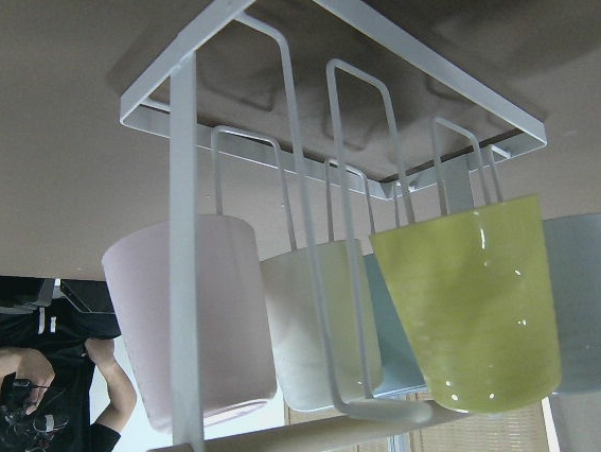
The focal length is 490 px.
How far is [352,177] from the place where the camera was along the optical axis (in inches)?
14.71

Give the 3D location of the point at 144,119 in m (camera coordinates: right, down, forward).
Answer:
(-0.083, -0.057, 0.263)

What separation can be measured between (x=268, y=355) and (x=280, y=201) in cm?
22.8

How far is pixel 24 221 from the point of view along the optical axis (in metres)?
0.45

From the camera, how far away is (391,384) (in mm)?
296

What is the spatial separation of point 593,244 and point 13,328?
1678 millimetres

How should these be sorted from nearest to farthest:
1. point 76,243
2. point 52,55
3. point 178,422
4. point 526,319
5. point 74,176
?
point 178,422 < point 526,319 < point 52,55 < point 74,176 < point 76,243

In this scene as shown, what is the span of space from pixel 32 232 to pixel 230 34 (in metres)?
0.37

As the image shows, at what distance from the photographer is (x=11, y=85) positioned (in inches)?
9.46

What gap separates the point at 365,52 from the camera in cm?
23.1

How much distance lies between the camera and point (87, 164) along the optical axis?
1.100 ft

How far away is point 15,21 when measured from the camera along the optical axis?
7.78 inches

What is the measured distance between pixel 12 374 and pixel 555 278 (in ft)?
5.66

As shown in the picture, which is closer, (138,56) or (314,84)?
(138,56)

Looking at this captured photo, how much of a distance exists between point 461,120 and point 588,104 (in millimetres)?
74

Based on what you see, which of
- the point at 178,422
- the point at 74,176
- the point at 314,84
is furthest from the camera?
the point at 74,176

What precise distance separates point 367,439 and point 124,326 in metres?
0.12

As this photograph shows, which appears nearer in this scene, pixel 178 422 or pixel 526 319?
pixel 178 422

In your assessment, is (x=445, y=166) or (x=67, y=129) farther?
(x=445, y=166)

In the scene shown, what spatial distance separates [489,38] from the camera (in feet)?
0.74

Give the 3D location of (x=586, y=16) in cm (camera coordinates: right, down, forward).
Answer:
(12.5, -9.2, 21.4)

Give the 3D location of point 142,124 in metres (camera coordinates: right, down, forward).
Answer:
(-0.084, -0.054, 0.262)

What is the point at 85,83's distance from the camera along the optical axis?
0.24 meters
